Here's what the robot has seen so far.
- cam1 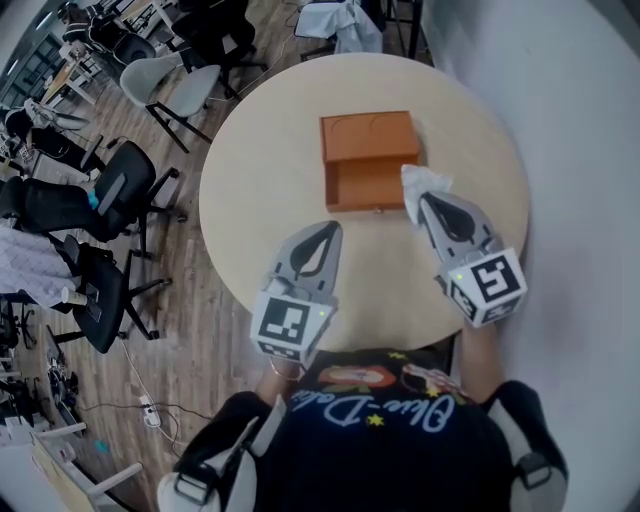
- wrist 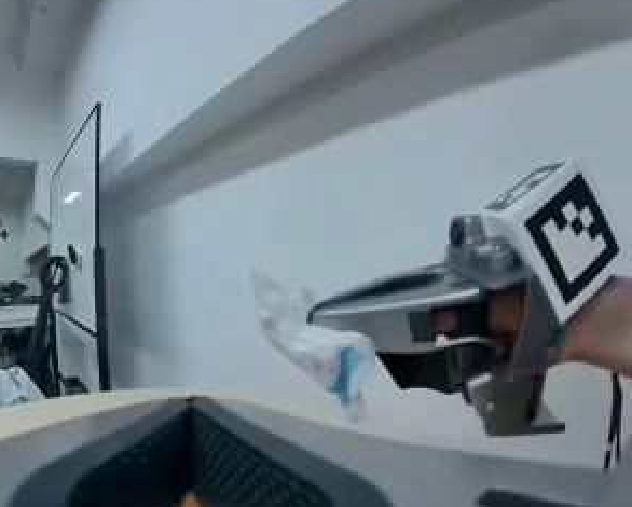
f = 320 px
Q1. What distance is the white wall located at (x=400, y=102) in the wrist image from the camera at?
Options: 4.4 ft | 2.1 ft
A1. 2.1 ft

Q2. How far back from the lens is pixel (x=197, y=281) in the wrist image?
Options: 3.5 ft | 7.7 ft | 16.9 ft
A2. 3.5 ft

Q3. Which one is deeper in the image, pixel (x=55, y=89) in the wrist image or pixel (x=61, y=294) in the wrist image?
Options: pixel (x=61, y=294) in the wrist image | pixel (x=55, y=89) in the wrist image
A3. pixel (x=55, y=89) in the wrist image

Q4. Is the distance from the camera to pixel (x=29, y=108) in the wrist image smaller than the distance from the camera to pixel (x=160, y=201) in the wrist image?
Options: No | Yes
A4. No

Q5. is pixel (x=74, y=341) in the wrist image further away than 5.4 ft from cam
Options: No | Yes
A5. Yes

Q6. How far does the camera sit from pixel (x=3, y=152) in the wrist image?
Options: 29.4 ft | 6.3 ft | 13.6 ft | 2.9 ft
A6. 6.3 ft

